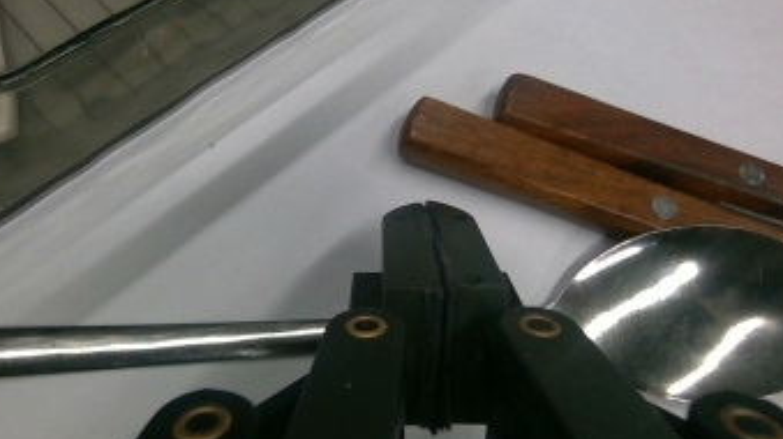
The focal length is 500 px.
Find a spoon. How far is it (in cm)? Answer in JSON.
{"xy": [701, 303], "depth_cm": 10.2}
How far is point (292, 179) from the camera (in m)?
0.121
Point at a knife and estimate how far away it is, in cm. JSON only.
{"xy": [456, 142], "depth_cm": 11.5}
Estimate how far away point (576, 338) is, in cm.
6.5
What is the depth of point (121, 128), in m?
0.117
